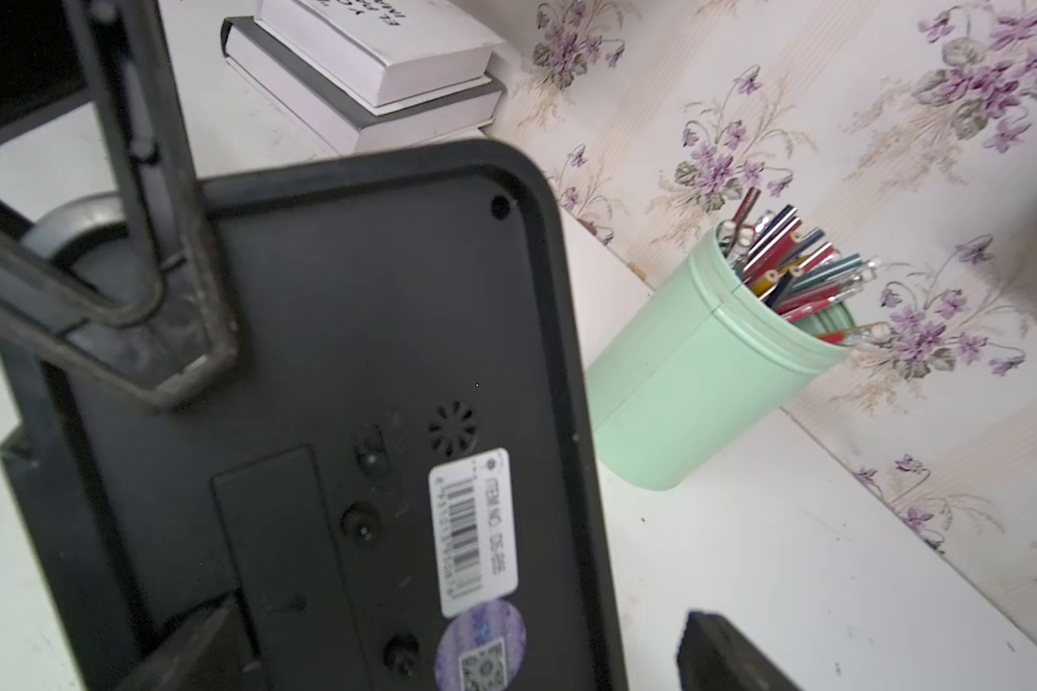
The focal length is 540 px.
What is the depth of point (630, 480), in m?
0.387
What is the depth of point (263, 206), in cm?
8.7
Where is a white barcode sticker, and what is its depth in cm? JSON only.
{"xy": [475, 569], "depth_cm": 10.6}
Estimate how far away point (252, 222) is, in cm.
8.8
